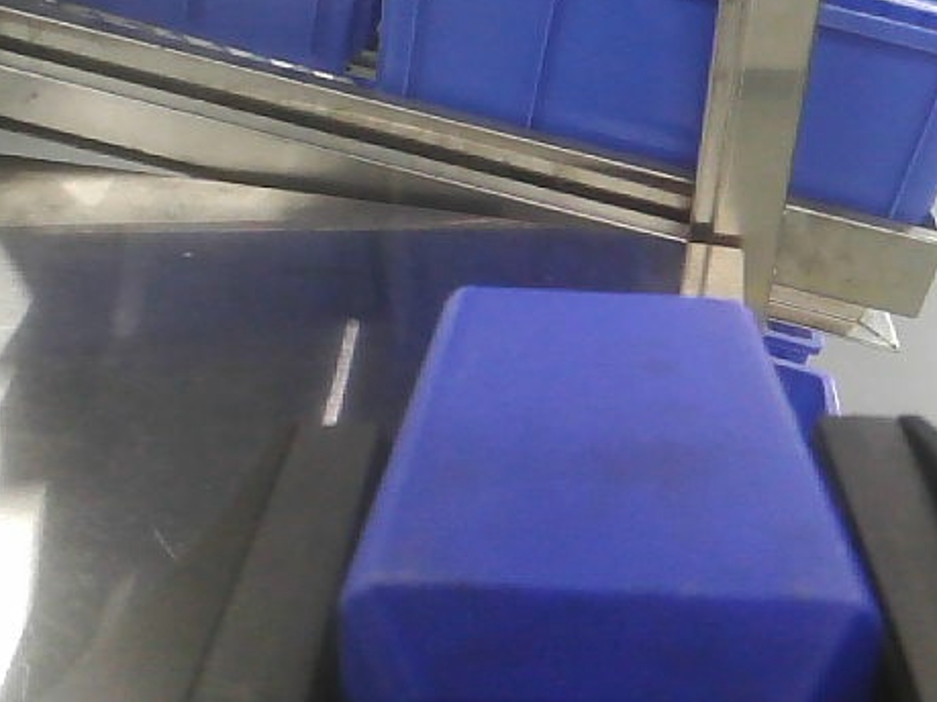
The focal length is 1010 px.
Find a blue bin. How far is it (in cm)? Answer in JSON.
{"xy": [605, 552], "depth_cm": 7.9}
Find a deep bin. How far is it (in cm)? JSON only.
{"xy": [568, 37], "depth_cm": 76.2}
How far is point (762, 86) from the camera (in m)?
0.680
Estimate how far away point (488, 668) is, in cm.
7.7
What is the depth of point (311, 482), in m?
0.096
